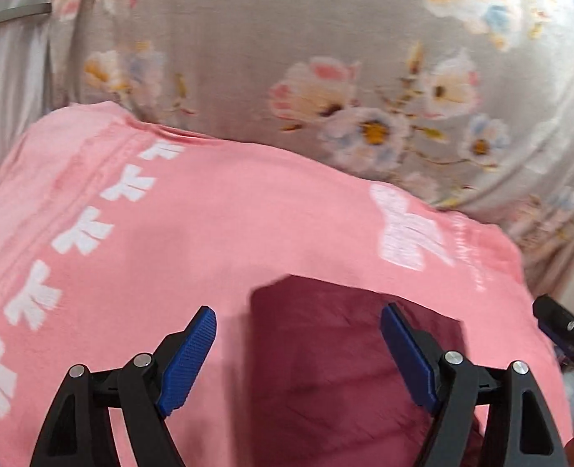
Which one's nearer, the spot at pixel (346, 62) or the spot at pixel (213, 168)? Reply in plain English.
The spot at pixel (346, 62).
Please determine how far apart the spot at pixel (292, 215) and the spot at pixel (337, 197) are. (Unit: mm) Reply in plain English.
About 137 millimetres.
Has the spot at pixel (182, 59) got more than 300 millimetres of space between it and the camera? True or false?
True
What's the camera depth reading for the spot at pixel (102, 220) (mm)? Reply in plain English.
371 millimetres, roughly.
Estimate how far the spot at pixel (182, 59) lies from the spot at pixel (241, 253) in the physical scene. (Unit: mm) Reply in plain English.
It comes to 456 millimetres.
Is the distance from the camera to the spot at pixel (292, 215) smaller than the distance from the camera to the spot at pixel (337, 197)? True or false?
True
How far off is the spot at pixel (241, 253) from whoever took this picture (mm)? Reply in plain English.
Approximately 407 millimetres.
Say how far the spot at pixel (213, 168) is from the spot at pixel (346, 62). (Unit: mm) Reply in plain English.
About 362 millimetres, straight-line.
